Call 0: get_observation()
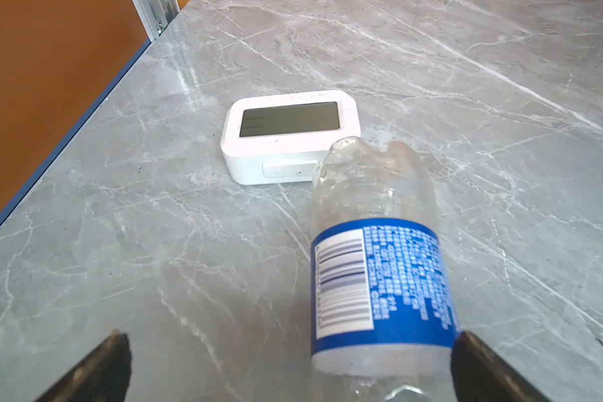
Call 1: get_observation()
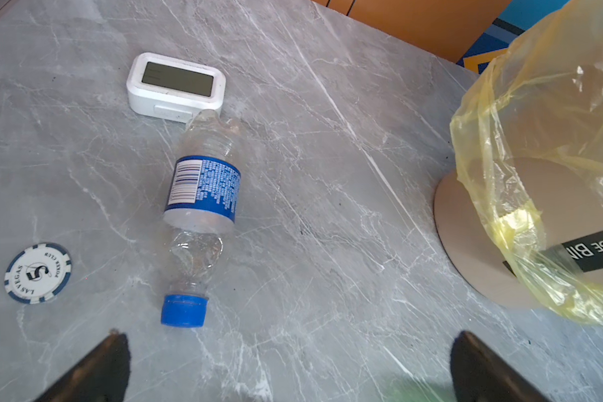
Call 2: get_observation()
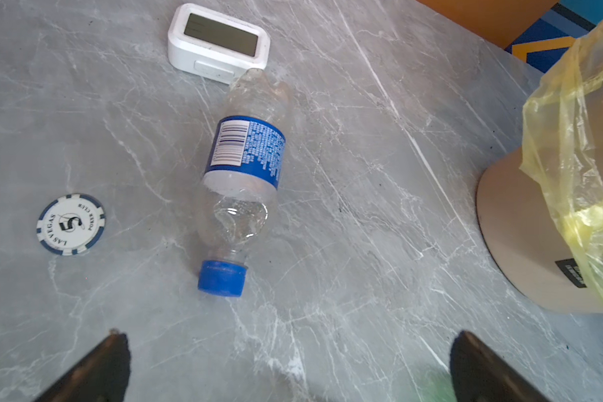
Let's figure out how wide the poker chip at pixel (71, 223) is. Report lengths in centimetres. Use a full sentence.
The true width of the poker chip at pixel (71, 223) is 4.1 cm.
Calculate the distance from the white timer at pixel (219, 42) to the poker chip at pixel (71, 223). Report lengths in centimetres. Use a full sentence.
The poker chip at pixel (71, 223) lies at a distance from the white timer at pixel (219, 42) of about 18.0 cm.
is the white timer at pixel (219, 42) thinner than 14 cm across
Yes.
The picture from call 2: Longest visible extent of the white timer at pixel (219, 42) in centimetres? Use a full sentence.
Tip to tip, the white timer at pixel (219, 42) measures about 8.7 cm.
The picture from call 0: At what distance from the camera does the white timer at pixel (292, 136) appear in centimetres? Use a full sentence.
Seen from the camera, the white timer at pixel (292, 136) lies at a depth of 20.8 cm.
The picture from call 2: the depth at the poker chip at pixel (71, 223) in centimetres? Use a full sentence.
Measured from the camera, the poker chip at pixel (71, 223) is 23.1 cm away.
